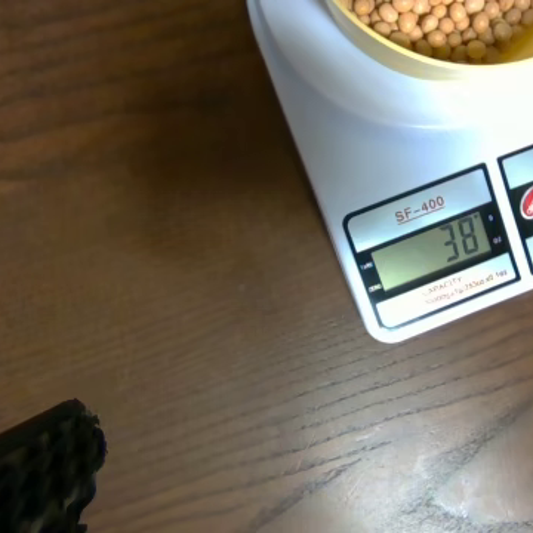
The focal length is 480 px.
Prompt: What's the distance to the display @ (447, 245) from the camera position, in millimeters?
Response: 212 mm

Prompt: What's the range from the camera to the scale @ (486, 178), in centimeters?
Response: 21.0 cm

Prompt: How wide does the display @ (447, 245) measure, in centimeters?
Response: 1.8 cm

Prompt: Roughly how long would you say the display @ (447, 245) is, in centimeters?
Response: 5.1 cm

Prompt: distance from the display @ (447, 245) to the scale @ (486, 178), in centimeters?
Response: 3.3 cm

